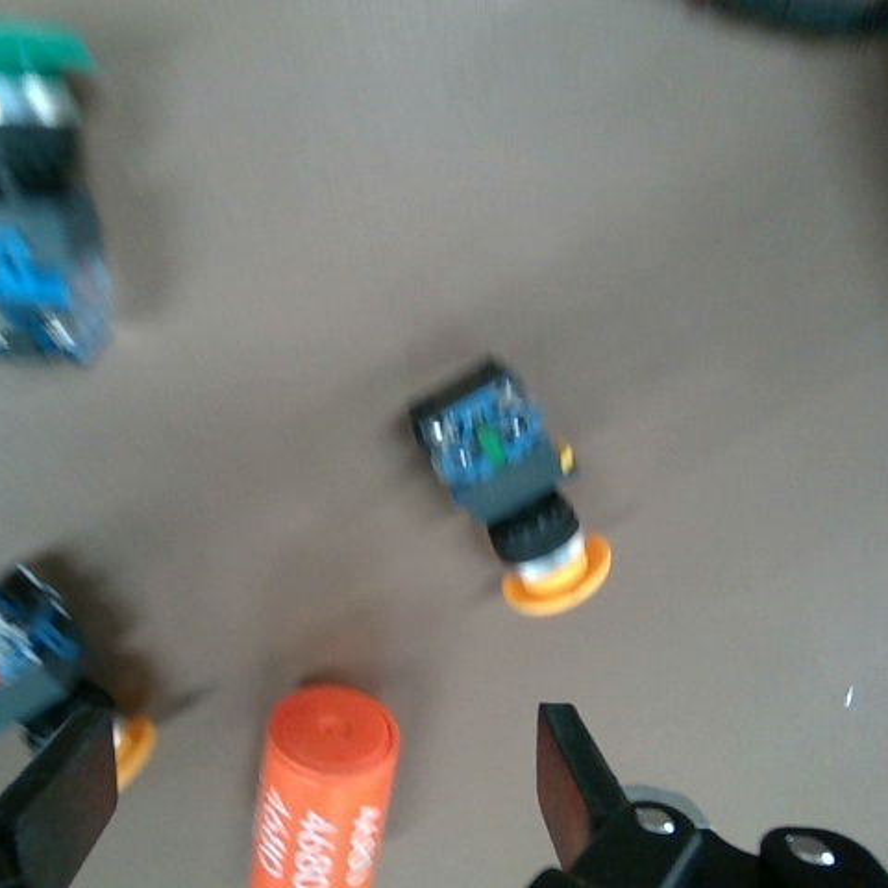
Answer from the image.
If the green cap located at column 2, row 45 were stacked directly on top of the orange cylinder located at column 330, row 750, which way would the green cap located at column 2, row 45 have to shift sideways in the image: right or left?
right
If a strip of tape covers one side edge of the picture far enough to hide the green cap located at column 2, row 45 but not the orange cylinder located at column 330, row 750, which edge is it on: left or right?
left
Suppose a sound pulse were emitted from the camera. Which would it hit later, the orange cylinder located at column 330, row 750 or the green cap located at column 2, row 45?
the orange cylinder
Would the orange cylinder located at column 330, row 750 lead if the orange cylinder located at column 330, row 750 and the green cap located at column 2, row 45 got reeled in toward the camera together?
no
